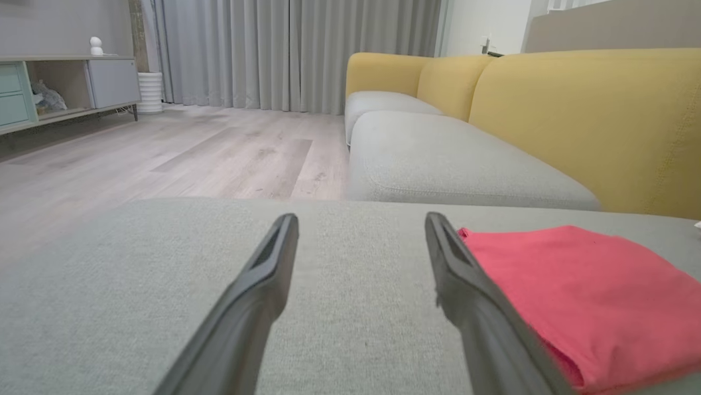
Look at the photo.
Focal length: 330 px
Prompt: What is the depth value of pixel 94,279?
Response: It's 0.292 metres away.

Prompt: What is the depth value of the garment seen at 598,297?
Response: It's 0.228 metres away.

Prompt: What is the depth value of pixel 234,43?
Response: It's 3.399 metres away.

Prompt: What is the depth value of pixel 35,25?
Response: It's 1.974 metres away.

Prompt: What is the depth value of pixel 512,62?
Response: It's 1.313 metres away.

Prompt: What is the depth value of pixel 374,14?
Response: It's 3.305 metres away.

